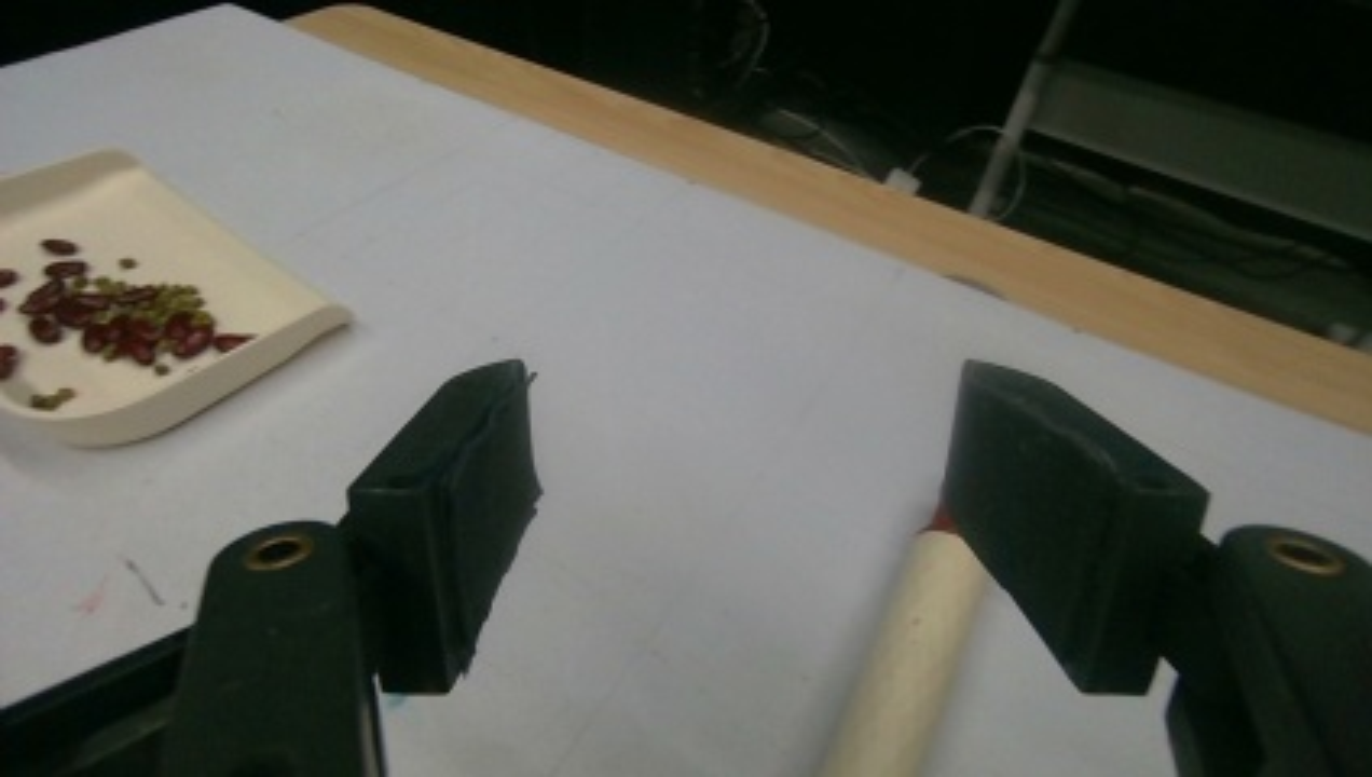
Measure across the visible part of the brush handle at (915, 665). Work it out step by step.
Actual span ≈ 2.3 cm
Edges: (872, 648), (953, 681)
Apparent span = sqrt((953 - 872)^2 + (681 - 648)^2) = 87 px
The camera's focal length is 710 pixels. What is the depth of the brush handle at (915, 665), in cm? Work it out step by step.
Distance = focal length * actual span / apparent span = 710 * 2.3 / 87 = 18.8 cm
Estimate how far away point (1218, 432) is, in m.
0.271
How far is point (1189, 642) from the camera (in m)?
0.068
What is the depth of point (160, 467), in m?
0.229
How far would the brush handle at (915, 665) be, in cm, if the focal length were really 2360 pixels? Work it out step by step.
Distance = focal length * actual span / apparent span = 2360 * 2.3 / 87 = 62.4 cm
